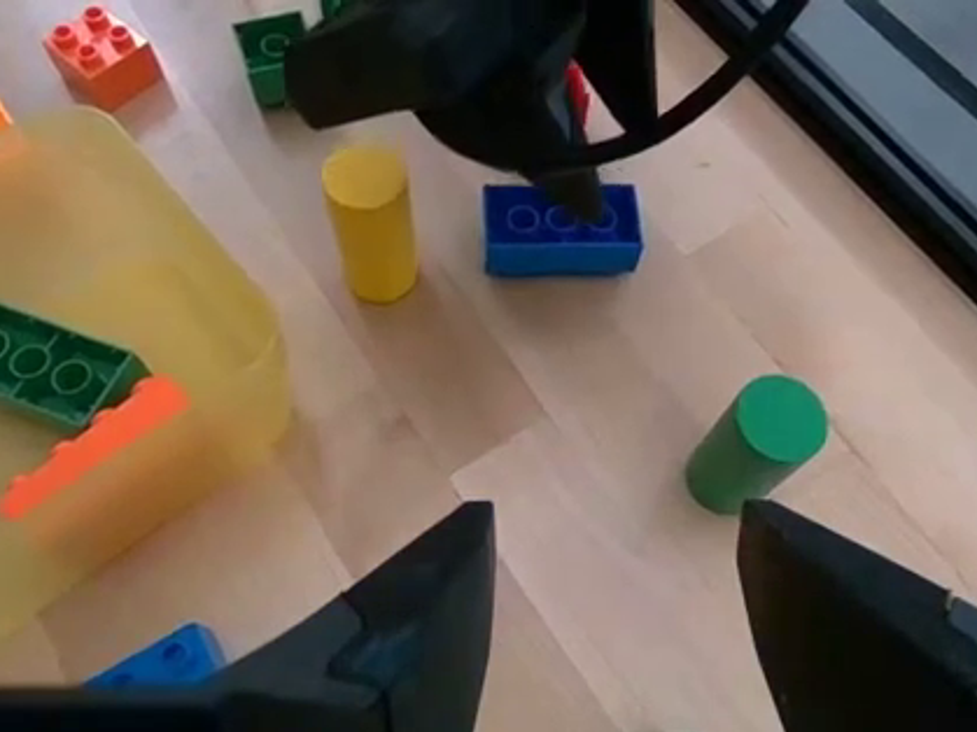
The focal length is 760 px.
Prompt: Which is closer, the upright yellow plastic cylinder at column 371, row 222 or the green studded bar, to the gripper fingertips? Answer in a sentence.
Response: Closest is the upright yellow plastic cylinder.

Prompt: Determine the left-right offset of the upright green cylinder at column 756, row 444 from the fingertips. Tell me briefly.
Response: About 5.5cm to the right.

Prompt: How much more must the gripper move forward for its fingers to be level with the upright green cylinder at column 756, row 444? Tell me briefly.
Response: About 12.2cm, forward only.

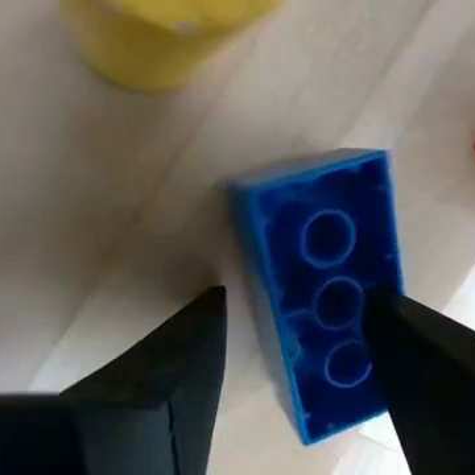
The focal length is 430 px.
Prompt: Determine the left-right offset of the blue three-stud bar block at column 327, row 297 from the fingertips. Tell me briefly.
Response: About 0.7cm to the right.

